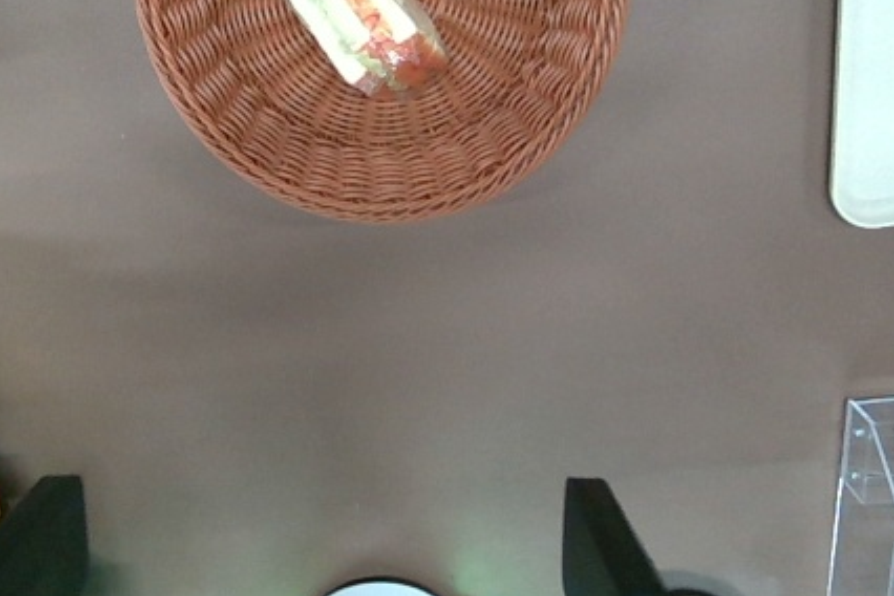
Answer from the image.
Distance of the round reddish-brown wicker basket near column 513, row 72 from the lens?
53.7 cm.
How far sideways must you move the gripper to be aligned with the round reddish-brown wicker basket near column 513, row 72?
9.4 cm right.
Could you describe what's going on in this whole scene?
A camera looks down on a plain grey-brown surface, with a round woven basket at the top holding a clear-wrapped item that looks like a sandwich or wrap. Part of a pale, rounded-corner object is at the upper right, and a clear plastic structure is at the lower right. Two dark gripper fingers reach in from the bottom, with part of a white, dark-rimmed round object between them.
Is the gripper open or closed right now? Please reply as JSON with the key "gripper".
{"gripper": "open"}
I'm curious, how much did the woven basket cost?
I can't tell its price from the photo.
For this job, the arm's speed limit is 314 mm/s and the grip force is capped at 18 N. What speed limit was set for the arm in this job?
The arm's speed limit is 314 mm/s.
